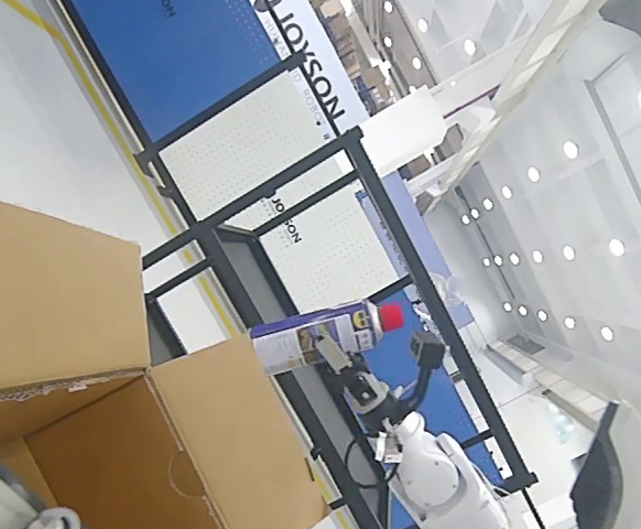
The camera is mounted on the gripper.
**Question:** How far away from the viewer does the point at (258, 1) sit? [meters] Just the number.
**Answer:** 3.344

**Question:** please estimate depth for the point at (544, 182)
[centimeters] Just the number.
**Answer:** 674.1

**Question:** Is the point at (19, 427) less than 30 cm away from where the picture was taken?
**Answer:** no

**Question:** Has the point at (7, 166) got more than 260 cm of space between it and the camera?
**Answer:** no

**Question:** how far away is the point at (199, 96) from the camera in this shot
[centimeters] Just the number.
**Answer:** 333.6

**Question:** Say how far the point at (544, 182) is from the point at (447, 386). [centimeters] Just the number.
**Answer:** 449.2

